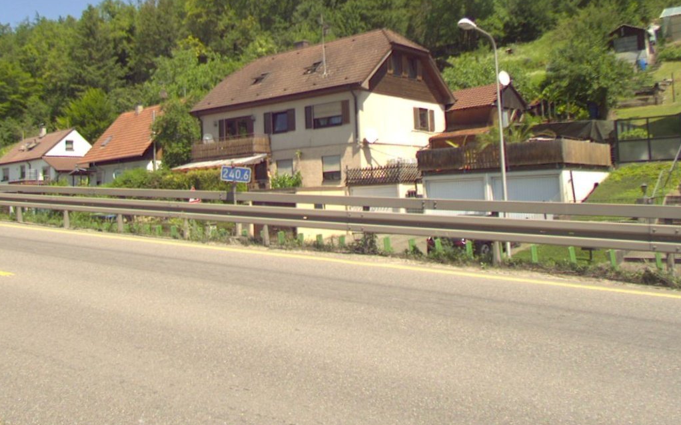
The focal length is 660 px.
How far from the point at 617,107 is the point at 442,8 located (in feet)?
106

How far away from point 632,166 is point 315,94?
1483 centimetres

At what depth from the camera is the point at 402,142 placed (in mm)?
37216

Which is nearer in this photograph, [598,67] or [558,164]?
[558,164]

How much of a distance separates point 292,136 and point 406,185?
26.4 feet

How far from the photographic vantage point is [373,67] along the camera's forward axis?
113ft

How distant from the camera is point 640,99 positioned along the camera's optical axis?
141 ft

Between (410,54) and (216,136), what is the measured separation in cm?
1238

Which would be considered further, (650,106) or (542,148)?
(650,106)

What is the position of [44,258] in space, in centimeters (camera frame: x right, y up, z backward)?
(-459, -72, -991)

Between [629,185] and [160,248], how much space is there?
23383 mm

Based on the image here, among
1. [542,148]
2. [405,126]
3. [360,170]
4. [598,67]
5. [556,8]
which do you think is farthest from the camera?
[556,8]

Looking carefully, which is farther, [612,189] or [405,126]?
[405,126]

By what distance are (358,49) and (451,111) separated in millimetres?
6949

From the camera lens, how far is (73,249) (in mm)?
10940

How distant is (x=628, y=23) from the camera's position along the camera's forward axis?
56938 millimetres

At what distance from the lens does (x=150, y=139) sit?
4366 centimetres

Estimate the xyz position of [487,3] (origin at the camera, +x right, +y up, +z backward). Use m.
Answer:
(14.72, 20.69, -69.27)

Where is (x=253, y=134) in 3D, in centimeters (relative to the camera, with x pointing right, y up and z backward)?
(-506, 439, -3820)

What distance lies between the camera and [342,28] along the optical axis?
229 feet

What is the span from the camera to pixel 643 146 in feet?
104

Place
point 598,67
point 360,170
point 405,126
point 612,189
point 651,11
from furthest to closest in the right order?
1. point 651,11
2. point 598,67
3. point 405,126
4. point 360,170
5. point 612,189

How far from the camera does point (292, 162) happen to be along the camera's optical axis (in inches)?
1442
